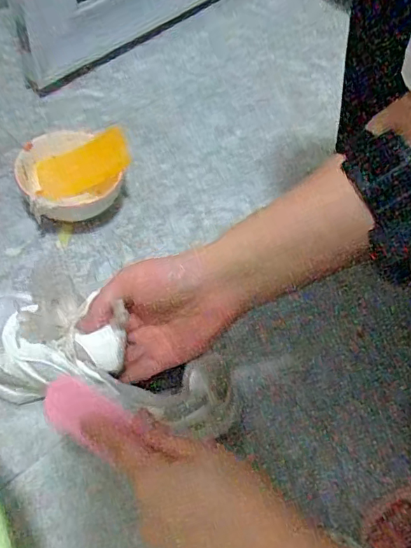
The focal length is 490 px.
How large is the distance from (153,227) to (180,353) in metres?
0.230

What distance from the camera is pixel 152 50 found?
0.762 m

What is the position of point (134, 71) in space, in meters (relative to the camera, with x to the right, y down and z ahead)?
(-0.102, -0.283, 0.725)

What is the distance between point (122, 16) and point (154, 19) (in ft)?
0.214

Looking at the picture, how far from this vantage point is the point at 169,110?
692mm

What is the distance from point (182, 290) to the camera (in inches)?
13.50

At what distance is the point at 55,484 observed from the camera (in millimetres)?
391

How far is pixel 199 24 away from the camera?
80.8cm

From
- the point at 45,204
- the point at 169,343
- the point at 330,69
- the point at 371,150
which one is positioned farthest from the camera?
the point at 330,69

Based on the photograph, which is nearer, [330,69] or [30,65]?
[30,65]

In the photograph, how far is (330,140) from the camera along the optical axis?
66.4 cm

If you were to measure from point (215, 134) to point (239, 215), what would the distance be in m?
0.150

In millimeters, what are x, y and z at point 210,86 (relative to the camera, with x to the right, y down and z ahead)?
(6, -264, 733)

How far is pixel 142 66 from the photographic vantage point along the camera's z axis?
2.410 ft

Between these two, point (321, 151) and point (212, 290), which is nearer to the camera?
point (212, 290)

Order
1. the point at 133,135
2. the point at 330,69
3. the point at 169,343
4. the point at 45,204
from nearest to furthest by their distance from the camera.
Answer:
1. the point at 169,343
2. the point at 45,204
3. the point at 133,135
4. the point at 330,69

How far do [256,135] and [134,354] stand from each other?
16.36 inches

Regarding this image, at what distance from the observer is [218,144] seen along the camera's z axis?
662 millimetres

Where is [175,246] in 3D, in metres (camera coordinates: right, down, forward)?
(-0.034, -0.029, 0.551)

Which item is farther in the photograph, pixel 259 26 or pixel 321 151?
pixel 259 26

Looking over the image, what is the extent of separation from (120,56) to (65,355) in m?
0.521

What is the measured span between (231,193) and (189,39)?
1.061 feet

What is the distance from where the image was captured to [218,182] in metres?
0.618
